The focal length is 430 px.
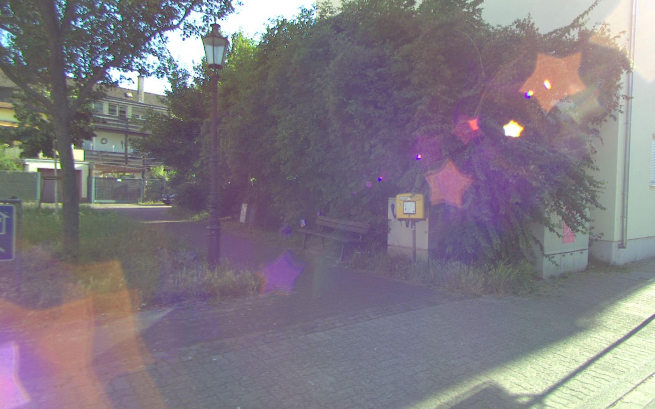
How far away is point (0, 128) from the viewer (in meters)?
12.3

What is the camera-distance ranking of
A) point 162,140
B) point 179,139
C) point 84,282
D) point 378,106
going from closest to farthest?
point 84,282
point 378,106
point 179,139
point 162,140

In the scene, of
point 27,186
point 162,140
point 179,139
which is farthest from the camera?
point 27,186

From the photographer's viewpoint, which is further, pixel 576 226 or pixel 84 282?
pixel 576 226

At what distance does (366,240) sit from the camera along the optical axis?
33.1 feet

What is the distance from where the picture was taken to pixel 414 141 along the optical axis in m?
7.77

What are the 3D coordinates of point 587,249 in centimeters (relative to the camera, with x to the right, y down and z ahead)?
(530, 87, 873)

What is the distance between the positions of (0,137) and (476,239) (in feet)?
42.9

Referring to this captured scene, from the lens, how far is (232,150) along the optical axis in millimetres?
11807

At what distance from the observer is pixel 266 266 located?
852cm

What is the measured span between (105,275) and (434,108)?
240 inches

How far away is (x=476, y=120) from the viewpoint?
23.5 ft

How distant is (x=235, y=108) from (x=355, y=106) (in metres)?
5.56

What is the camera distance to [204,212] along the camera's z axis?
17.2 m

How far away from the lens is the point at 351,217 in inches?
416

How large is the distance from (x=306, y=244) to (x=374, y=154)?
3159mm

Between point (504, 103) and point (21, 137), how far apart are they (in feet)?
41.9

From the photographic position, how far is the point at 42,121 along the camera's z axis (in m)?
13.8

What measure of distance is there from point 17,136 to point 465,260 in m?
12.6

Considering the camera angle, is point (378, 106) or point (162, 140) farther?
point (162, 140)

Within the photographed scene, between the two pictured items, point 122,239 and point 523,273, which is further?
point 122,239

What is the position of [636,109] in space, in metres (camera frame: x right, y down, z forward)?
(7.08, -2.09, 9.74)

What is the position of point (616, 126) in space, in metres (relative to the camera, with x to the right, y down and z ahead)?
(6.30, -1.64, 9.30)
